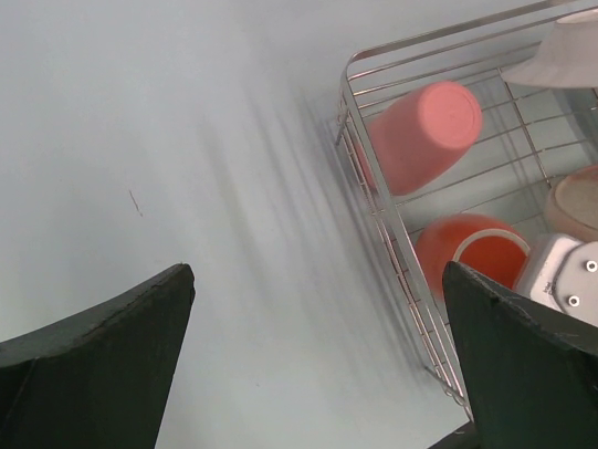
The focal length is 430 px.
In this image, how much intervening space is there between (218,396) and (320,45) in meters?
0.345

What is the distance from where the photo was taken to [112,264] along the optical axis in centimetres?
37.1

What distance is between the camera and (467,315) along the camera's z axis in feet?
0.406

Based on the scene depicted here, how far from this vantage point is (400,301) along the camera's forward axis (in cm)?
40.8

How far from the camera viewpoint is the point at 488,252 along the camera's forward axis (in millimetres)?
316

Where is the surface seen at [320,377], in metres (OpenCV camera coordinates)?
(0.019, 0.136, 0.384)

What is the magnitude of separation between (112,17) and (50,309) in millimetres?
264

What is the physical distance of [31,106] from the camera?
0.378m

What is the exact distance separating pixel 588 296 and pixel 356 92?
0.973 ft

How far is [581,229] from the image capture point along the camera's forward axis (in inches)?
13.07

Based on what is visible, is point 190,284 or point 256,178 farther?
point 256,178

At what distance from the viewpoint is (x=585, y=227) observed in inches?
13.04

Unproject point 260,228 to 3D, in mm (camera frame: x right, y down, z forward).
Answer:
(-35, 3, 397)

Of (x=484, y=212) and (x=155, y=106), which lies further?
(x=484, y=212)

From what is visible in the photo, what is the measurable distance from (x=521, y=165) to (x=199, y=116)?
0.336 m

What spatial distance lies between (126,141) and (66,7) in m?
0.135

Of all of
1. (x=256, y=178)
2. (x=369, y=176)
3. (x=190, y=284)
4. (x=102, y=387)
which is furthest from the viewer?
(x=256, y=178)

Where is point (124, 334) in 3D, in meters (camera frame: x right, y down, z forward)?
(-0.040, 0.025, 0.100)

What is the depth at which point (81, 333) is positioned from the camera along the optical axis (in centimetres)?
8.9

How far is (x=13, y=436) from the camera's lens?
6.7 centimetres

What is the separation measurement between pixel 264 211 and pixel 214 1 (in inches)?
8.39

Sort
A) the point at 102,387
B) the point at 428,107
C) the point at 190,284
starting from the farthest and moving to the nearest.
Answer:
the point at 428,107
the point at 190,284
the point at 102,387

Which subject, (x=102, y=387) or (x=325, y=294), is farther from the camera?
(x=325, y=294)
